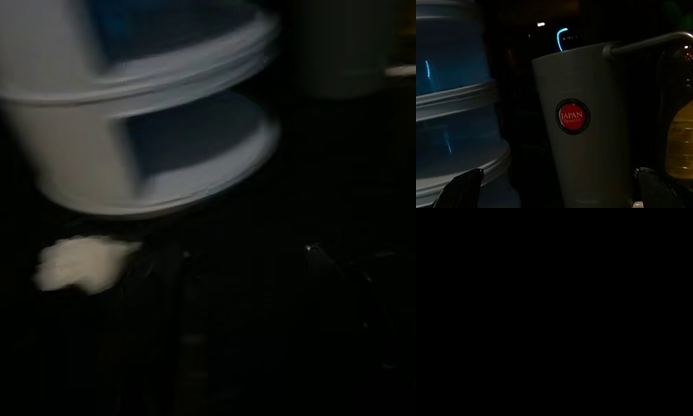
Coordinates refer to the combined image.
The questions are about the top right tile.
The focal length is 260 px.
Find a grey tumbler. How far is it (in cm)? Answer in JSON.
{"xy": [587, 125], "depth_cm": 32.2}
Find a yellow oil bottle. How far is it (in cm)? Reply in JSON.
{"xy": [692, 138], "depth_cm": 35.8}
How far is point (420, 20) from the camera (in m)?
0.261
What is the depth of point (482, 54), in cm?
41.2
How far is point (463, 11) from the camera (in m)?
0.299
